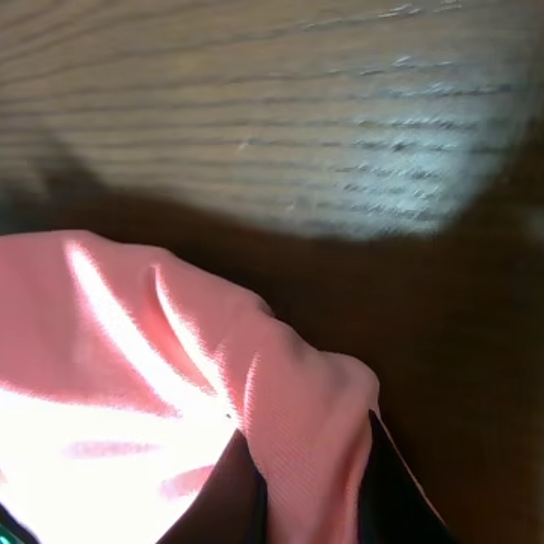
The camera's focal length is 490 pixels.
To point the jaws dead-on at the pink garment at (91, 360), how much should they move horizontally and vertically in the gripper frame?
4.8 cm left, then 0.9 cm up
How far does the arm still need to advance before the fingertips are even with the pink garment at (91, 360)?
roughly 1.6 cm
